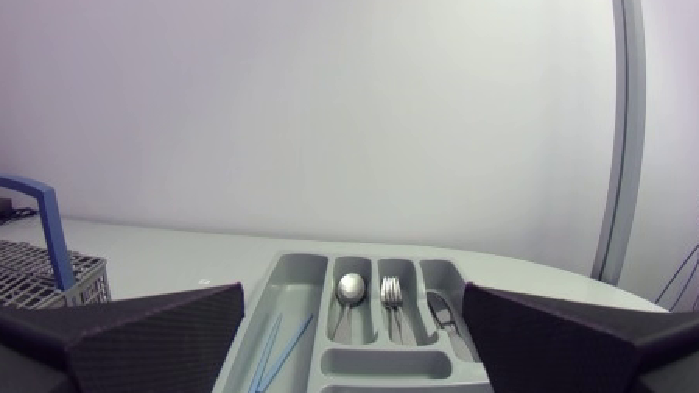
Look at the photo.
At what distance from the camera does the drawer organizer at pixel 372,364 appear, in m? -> 0.325 m.
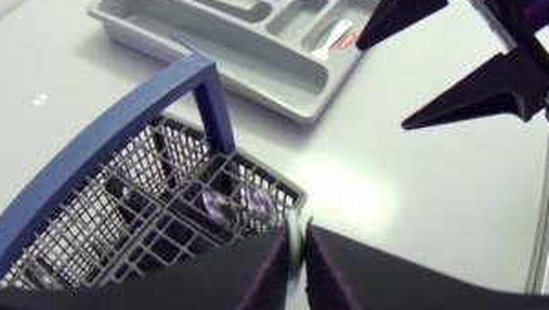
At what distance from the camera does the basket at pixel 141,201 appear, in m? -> 0.275 m.
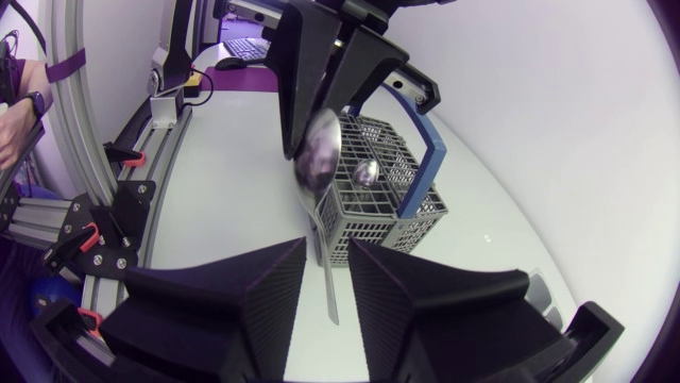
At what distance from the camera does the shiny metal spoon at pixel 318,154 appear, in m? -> 0.090 m.
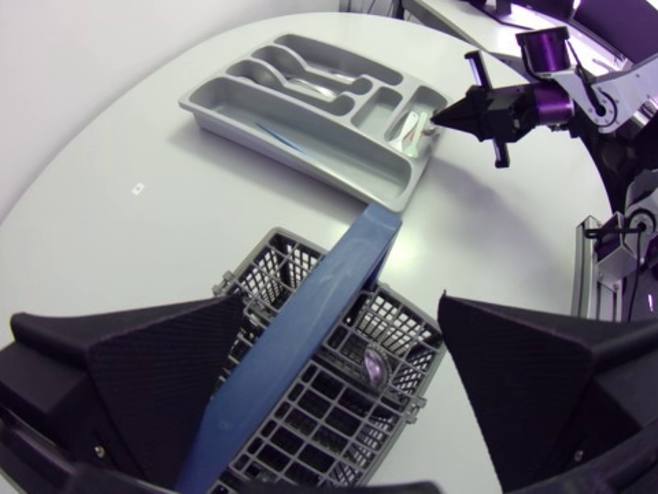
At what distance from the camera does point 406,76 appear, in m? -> 0.465 m.
